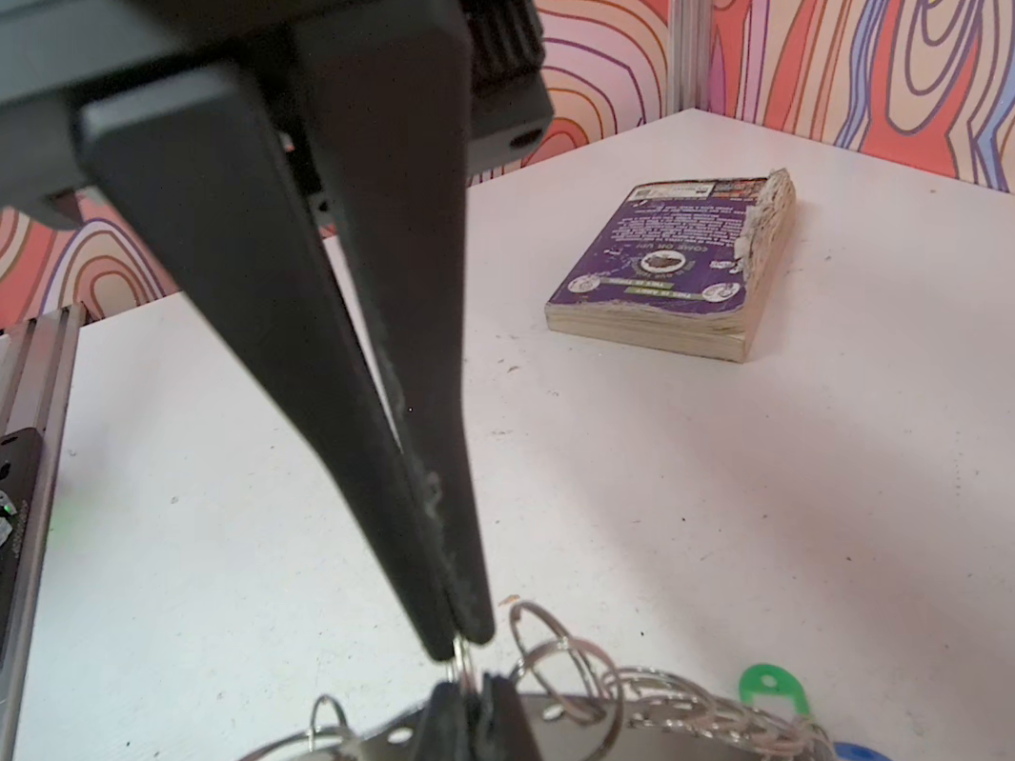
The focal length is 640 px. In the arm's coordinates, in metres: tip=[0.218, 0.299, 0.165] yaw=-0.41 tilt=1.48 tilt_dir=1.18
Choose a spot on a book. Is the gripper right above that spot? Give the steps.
Book: pixel (674, 277)
Going straight down, the gripper lands at: (455, 714)
Error right in the picture ~ 0.129 m
Error up in the picture ~ 0.330 m
Picture right, in the arm's axes = (cos(yaw), sin(yaw)) = (cos(-0.41), sin(-0.41)) = (0.917, -0.399)
Picture up, in the arm's axes = (-sin(yaw), cos(yaw)) = (0.399, 0.917)
Move = error right * picture right + error up * picture up = 0.129 * (0.917, -0.399) + 0.330 * (0.399, 0.917) = (0.250, 0.251) m
Goal = tip + move = (0.218, 0.299) + (0.250, 0.251) = (0.468, 0.550) m
Length of the move = sqrt(0.250**2 + 0.251**2) = 0.354 m
Lined up (within 0.02 m)? 0.354 >= 0.02, so no
